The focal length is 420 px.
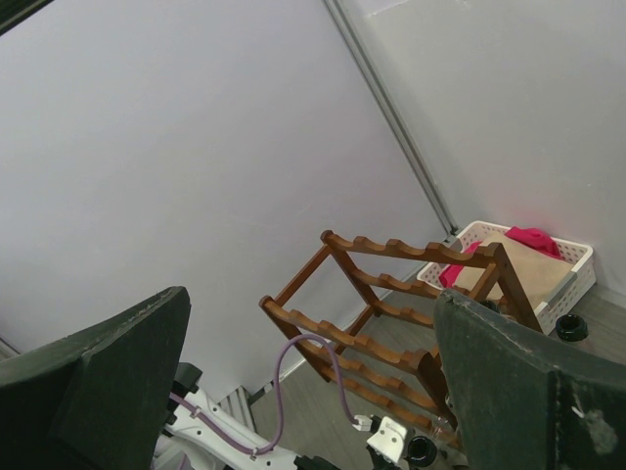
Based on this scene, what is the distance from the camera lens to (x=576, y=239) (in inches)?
30.23

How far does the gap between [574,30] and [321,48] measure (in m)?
0.563

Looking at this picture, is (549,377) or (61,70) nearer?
(549,377)

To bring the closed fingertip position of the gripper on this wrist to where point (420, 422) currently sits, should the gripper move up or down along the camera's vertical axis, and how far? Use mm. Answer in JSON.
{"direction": "down", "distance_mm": 309}

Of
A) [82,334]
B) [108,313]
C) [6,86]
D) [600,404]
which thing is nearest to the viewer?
[600,404]

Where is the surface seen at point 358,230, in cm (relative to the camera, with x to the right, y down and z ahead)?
(12.1, -1.1, 112.1)

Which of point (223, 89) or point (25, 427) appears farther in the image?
point (223, 89)

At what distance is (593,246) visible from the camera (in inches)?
29.23

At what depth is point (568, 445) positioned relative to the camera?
68 millimetres

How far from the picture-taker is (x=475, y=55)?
69.0 centimetres

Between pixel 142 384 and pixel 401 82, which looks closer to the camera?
pixel 142 384

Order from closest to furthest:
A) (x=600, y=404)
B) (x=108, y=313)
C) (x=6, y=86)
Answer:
(x=600, y=404) < (x=6, y=86) < (x=108, y=313)

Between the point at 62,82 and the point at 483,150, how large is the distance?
2.750ft

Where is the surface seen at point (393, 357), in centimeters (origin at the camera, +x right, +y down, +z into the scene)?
(11.3, 17.1, 58.7)

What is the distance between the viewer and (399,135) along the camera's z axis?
106.4 centimetres

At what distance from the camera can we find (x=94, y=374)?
8.6cm

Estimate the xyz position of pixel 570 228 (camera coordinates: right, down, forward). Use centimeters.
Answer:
(47.1, -1.2, 76.3)

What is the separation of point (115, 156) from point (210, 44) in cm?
30.7

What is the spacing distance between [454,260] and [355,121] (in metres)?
0.486

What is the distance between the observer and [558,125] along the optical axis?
0.633 meters

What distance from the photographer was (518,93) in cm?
66.2

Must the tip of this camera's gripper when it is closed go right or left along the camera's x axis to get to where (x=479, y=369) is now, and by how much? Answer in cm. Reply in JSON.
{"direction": "right", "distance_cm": 4.3}

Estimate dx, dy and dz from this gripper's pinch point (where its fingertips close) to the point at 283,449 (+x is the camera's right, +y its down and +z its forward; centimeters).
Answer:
(-3.9, 27.2, 42.1)

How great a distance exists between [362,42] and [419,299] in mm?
614

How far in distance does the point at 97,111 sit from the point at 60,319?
1.538 ft

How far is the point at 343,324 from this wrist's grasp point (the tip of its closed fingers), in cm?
106.7

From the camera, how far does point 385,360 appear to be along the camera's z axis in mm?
601
